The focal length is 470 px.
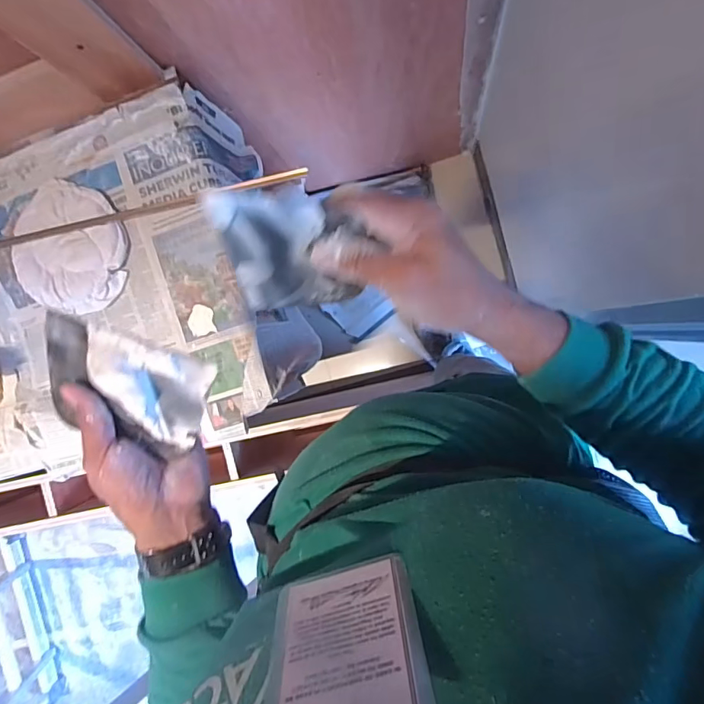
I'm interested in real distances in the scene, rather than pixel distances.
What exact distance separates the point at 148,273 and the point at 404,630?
680mm

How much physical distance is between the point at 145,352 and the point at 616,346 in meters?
0.338

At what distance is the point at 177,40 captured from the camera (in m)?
0.669

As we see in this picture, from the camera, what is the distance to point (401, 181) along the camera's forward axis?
4.533 ft

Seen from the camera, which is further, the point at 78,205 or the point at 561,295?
the point at 561,295

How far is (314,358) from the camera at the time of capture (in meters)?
0.899

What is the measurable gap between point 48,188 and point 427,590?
823 mm

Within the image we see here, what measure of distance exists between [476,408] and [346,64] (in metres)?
0.706

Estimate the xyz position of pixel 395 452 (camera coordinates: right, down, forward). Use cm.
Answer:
(3.4, 7.9, 36.9)

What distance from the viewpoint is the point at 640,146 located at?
57.5 cm

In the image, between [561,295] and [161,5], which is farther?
[561,295]

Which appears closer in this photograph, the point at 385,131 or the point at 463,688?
the point at 463,688

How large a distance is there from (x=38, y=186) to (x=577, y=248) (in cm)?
87.1

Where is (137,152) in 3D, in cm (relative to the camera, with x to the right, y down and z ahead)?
(-32.7, -30.3, 73.2)

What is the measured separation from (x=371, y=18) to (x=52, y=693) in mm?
2222

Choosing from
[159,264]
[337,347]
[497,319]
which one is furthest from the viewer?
[337,347]

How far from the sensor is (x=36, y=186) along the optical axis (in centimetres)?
75.8

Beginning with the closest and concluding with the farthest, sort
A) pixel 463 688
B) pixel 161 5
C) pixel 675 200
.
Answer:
pixel 463 688
pixel 675 200
pixel 161 5

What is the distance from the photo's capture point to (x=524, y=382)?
366 mm

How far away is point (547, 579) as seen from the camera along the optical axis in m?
0.200

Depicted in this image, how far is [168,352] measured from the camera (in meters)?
0.351

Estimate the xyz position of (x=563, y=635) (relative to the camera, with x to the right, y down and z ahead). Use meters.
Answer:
(0.082, 0.110, 0.181)

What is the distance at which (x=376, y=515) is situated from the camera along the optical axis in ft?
0.988
